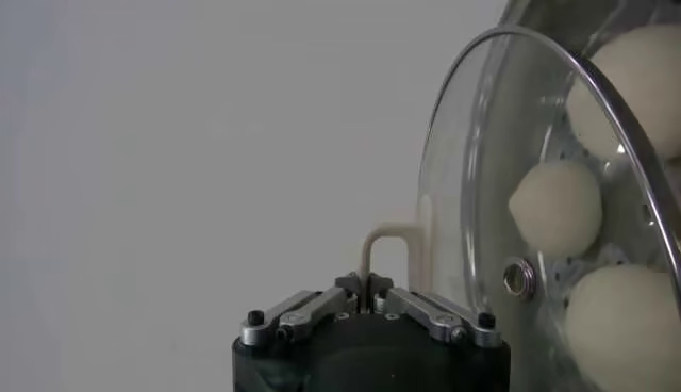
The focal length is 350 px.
- the spot at pixel (235, 26)–the spot at pixel (114, 284) distance (cm): 45
- the spot at pixel (258, 99) camera depth (cm): 55
- the spot at pixel (71, 156) distance from viewpoint (cm): 54
- measured distance the spot at pixel (71, 156) to the spot at pixel (85, 179) (cm): 4
- the spot at pixel (77, 150) range from camera (cm): 54
- camera range to the spot at pixel (384, 259) (cm): 56
- distance camera to the spot at pixel (235, 26) (cm): 56
